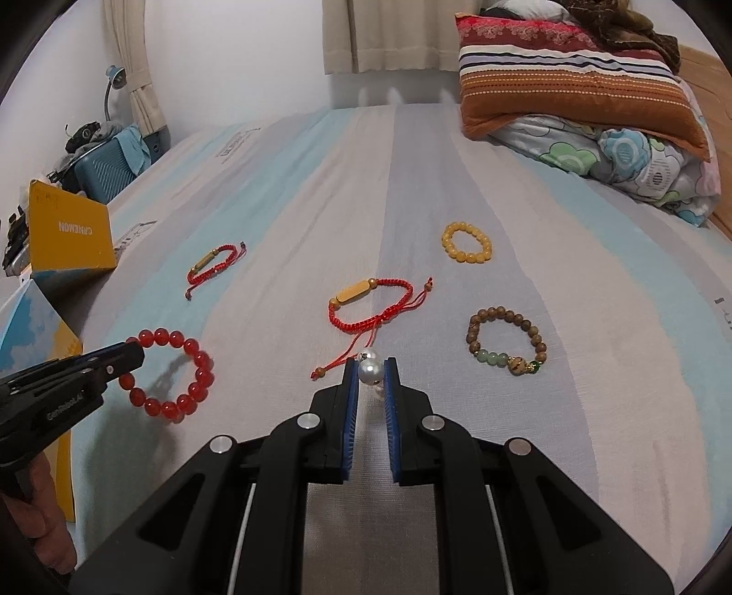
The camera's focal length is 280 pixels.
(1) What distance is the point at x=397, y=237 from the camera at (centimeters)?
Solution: about 30.4 centimeters
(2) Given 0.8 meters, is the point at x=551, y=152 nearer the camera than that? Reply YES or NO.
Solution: YES
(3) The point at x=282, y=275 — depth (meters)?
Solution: about 0.268 meters
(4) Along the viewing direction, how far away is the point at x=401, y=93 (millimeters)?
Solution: about 860 millimeters
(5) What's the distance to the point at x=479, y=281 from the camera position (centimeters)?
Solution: about 24.4 centimeters
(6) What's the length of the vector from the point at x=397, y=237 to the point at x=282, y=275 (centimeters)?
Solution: about 12.9 centimeters
